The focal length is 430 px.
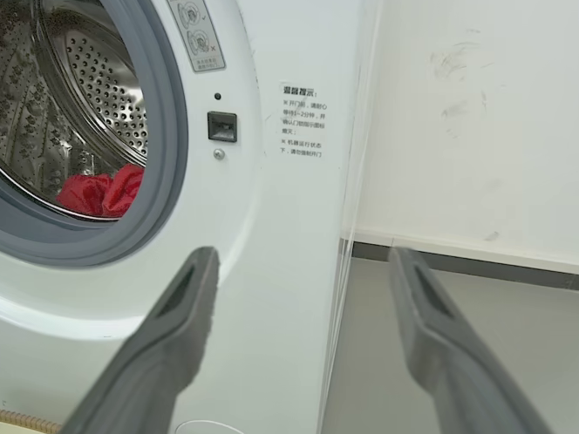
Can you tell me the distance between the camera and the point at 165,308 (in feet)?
0.297

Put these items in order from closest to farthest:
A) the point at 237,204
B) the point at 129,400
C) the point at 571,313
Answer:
the point at 129,400, the point at 237,204, the point at 571,313

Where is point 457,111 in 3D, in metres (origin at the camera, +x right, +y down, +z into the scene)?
(0.332, -0.210, 0.849)

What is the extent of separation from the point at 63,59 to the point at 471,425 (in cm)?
87.4

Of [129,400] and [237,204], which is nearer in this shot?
[129,400]

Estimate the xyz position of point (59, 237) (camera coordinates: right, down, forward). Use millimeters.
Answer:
(-244, 22, 455)

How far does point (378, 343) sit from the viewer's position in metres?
0.803

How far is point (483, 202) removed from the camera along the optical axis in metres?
0.919

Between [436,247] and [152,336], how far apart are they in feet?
3.193

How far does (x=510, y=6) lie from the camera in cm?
74.8

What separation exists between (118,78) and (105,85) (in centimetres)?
3.3

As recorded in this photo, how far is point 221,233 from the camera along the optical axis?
0.376m

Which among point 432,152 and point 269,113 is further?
point 432,152

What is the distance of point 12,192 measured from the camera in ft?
1.696

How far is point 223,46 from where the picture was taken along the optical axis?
0.304m

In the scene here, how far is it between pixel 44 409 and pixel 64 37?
1.962 ft

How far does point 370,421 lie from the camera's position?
651 mm

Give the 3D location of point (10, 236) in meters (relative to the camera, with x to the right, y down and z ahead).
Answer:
(-0.292, 0.020, 0.447)

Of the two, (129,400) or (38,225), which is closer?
(129,400)

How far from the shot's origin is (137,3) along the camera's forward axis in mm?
303

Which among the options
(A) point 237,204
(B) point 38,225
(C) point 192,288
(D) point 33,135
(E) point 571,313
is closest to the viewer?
(C) point 192,288

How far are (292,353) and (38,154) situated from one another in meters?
0.563

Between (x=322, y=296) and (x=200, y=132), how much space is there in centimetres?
16.7
